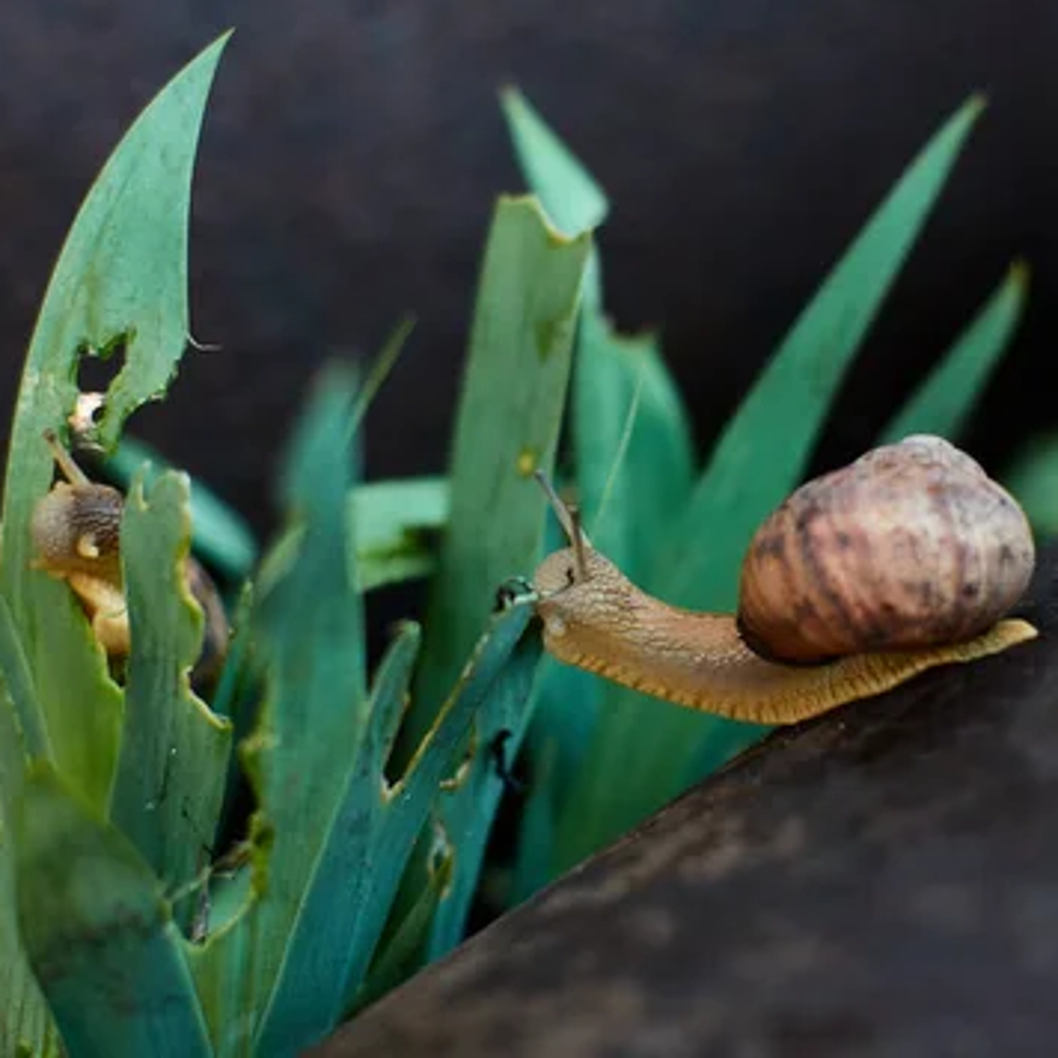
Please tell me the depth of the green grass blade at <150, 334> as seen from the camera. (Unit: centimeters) 27.9 cm.
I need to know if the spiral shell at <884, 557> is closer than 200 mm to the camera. Nope.
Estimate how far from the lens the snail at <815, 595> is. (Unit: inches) 11.0 in.
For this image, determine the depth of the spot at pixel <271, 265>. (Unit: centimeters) 39.6 cm.
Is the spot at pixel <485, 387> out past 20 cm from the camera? Yep.
